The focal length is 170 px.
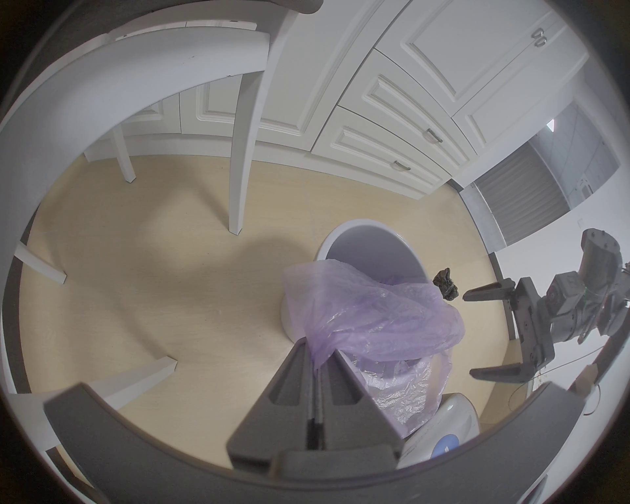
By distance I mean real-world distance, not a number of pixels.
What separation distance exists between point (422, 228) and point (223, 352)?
39.46 inches

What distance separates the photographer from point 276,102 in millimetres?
342

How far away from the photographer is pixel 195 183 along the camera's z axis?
0.399 metres

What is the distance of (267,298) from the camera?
0.372 metres

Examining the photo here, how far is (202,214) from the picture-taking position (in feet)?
1.243

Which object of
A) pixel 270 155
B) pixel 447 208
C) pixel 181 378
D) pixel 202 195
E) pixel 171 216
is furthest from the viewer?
pixel 447 208

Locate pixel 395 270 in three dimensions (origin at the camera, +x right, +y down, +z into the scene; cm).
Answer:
(15.4, 3.4, 30.4)

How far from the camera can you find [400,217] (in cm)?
76.5

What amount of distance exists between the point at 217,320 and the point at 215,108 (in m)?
0.509

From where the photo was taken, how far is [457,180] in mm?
1657

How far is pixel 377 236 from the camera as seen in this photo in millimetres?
274

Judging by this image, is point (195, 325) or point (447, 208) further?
point (447, 208)

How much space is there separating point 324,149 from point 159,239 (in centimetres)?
54.7

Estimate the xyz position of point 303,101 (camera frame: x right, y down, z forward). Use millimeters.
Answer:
(-29, -395, 354)

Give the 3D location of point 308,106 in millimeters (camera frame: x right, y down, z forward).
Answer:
(-18, -392, 370)

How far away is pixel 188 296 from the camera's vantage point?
298mm

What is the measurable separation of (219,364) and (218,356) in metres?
0.018

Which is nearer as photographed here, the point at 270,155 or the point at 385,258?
the point at 385,258

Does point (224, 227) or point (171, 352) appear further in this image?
point (224, 227)

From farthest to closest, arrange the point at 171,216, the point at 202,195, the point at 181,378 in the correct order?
the point at 202,195 → the point at 171,216 → the point at 181,378

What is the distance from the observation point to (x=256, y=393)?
27.7cm

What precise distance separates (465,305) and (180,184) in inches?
56.14

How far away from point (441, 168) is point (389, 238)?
0.749 meters
